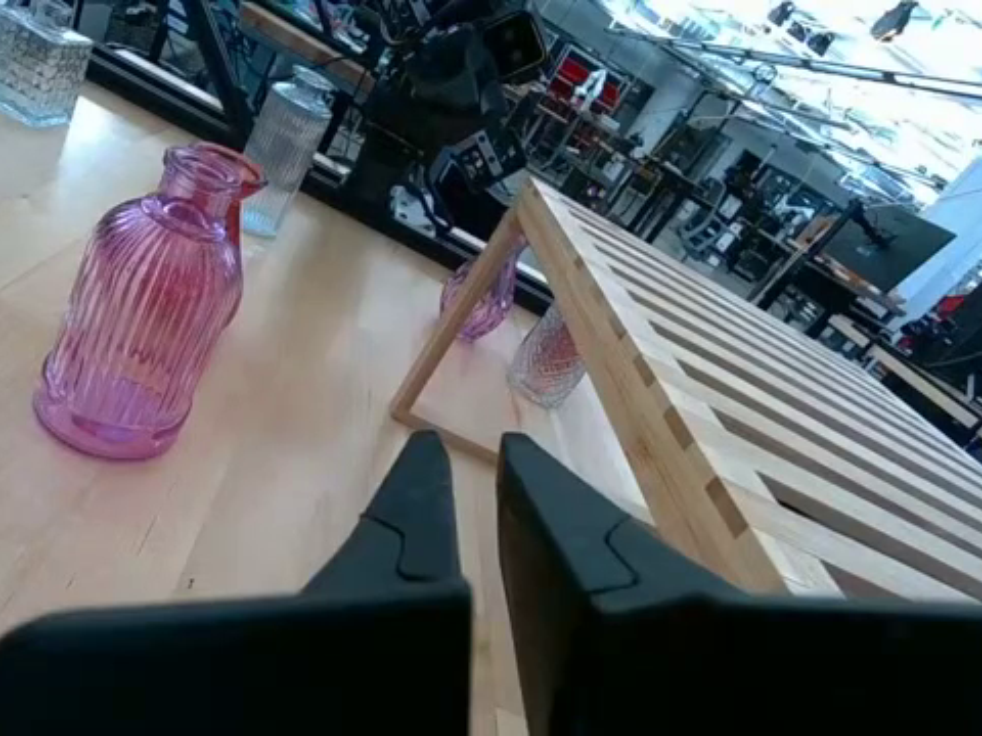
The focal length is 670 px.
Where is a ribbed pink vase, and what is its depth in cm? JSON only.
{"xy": [158, 283], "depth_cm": 25.6}
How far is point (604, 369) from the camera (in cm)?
19.3
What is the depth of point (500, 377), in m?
0.551
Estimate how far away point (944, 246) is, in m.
3.794
